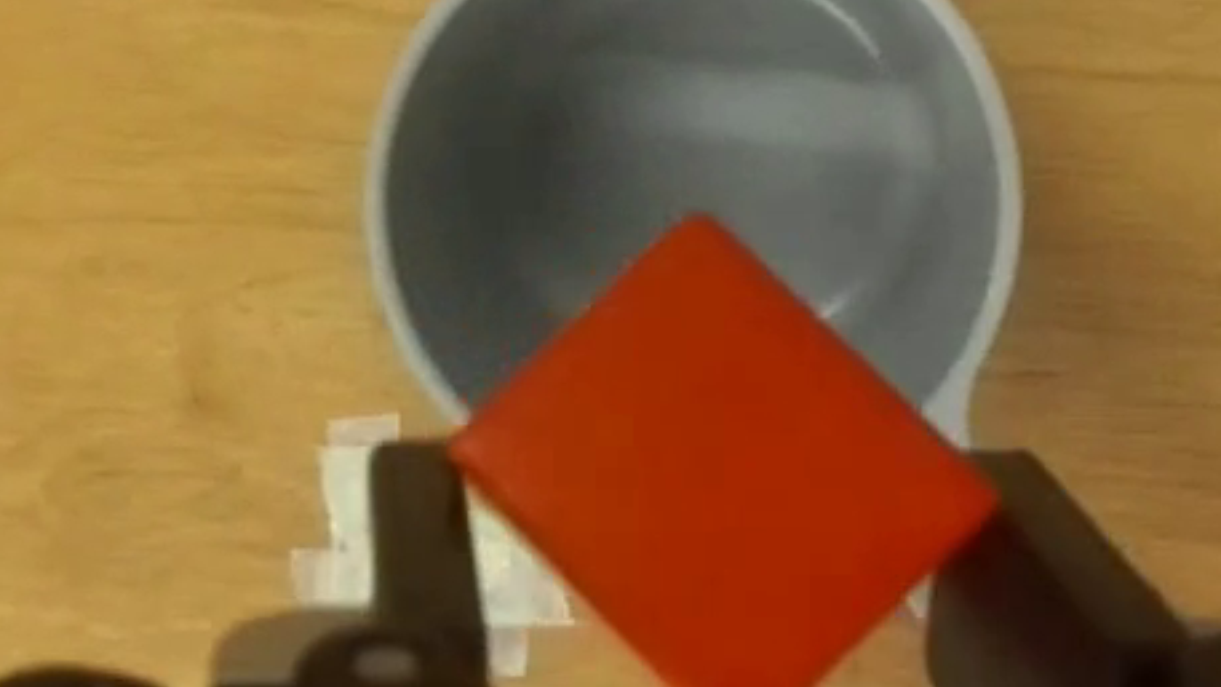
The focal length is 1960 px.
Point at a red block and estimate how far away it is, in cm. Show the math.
Pixel: (701, 455)
Opposite edges: (592, 602), (850, 351)
Size in the image = √((850 - 592)² + (602 - 351)²) = 360 px
Real size ≈ 2.9 cm
Depth = focal length × real size / size in the image = 1960 × 2.9 / 360 = 15.8 cm
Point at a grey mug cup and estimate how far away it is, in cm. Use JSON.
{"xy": [690, 54], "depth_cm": 30.4}
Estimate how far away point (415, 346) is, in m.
0.261
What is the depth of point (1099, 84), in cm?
29.9
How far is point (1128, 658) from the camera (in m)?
0.131
